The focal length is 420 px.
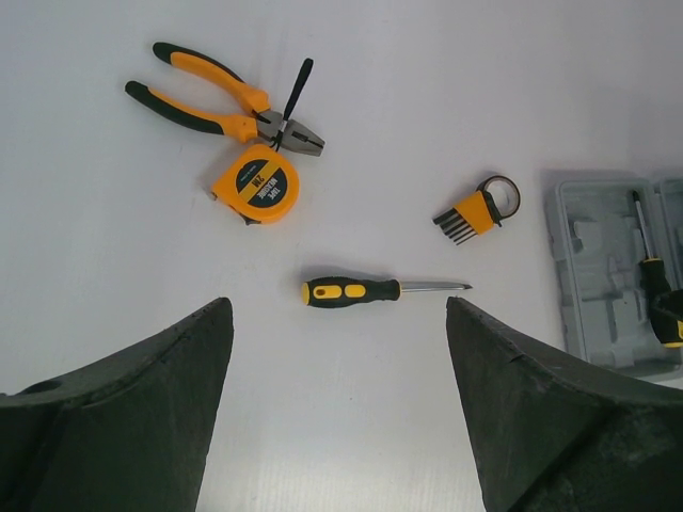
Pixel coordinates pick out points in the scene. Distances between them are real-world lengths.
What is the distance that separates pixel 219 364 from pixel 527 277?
0.342 meters

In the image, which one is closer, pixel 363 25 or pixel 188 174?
pixel 188 174

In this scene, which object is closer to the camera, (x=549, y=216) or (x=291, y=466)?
(x=291, y=466)

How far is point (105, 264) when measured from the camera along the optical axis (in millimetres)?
316

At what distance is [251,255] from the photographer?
0.342 m

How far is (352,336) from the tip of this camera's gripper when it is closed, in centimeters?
20.7

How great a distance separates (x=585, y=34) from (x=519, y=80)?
0.115m

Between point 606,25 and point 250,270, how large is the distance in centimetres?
48.8

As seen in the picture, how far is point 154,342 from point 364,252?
0.892 feet

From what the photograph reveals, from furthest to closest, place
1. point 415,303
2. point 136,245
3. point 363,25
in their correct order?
point 363,25, point 415,303, point 136,245

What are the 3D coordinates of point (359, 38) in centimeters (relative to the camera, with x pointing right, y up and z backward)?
(1.4, 20.8, -39.5)

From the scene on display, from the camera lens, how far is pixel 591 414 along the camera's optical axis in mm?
62

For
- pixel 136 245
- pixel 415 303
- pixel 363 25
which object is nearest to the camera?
pixel 136 245

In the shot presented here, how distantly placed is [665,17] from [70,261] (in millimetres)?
685

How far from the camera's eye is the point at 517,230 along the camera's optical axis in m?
0.402

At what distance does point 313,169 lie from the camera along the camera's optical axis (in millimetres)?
365

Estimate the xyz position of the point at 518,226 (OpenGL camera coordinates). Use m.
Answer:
(0.169, 0.029, -0.404)

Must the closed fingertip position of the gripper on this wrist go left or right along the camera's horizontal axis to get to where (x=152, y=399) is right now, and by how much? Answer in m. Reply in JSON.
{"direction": "left", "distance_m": 0.038}

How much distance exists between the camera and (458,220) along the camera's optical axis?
14.99 inches

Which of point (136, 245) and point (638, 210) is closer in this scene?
point (136, 245)

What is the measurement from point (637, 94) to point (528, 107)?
0.149 metres

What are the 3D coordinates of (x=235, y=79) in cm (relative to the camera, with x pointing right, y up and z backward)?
(-9.2, 14.9, -34.6)

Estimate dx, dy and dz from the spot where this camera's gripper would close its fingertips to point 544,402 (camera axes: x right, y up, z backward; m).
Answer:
(0.040, -0.009, 0.072)

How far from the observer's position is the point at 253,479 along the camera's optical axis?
0.317 metres

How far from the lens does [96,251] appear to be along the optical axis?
0.316 metres

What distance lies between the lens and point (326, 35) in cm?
38.7

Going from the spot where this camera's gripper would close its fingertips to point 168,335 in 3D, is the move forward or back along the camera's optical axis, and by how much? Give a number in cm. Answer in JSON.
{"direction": "back", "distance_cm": 4.3}
